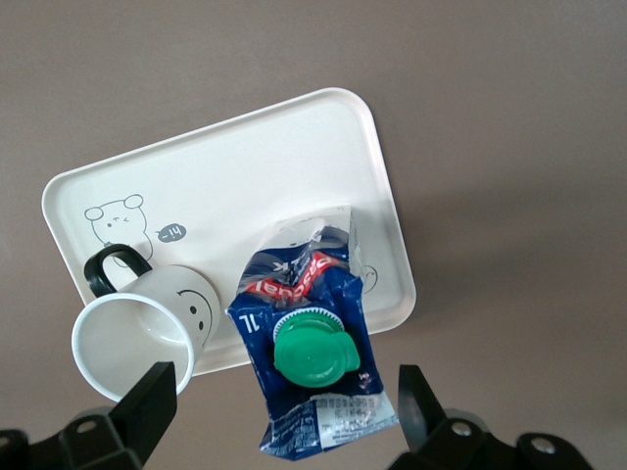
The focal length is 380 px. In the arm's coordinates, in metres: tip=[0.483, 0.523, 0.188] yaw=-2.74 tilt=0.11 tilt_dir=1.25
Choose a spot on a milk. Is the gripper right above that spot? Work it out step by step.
Milk: pixel (312, 348)
Going straight down, the gripper lands at: (291, 374)
Error right in the picture ≈ 0.011 m
Error up in the picture ≈ 0.017 m
Picture right, in the arm's axes = (cos(yaw), sin(yaw)) = (cos(-2.74), sin(-2.74)) = (-0.920, -0.391)
Picture up, in the arm's axes = (-sin(yaw), cos(yaw)) = (0.391, -0.920)
Move = error right × picture right + error up × picture up = 0.011 × (-0.920, -0.391) + 0.017 × (0.391, -0.920) = (-0.003, -0.020) m
Goal = tip + move = (0.483, 0.523) + (-0.003, -0.020) = (0.480, 0.503) m
Distance to move = √((-0.003)² + (-0.020)²) = 0.02022 m
Lined up (within 0.02 m)? 0.02022 ≥ 0.02, so no
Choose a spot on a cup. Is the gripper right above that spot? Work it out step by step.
Cup: pixel (137, 328)
Going straight down, the gripper lands at: (291, 374)
Error right in the picture ≈ -0.172 m
Error up in the picture ≈ -0.065 m, ignoring height (the point only appears above the landing spot because of the viewpoint)
Picture right, in the arm's axes = (cos(yaw), sin(yaw)) = (cos(-2.74), sin(-2.74)) = (-0.920, -0.391)
Picture up, in the arm's axes = (-sin(yaw), cos(yaw)) = (0.391, -0.920)
Move = error right × picture right + error up × picture up = -0.172 × (-0.920, -0.391) + (-0.065) × (0.391, -0.920) = (0.133, 0.127) m
Goal = tip + move = (0.483, 0.523) + (0.133, 0.127) = (0.616, 0.650) m
Distance to move = √(0.133² + 0.127²) = 0.184 m
Lined up (within 0.02 m)? 0.184 ≥ 0.02, so no
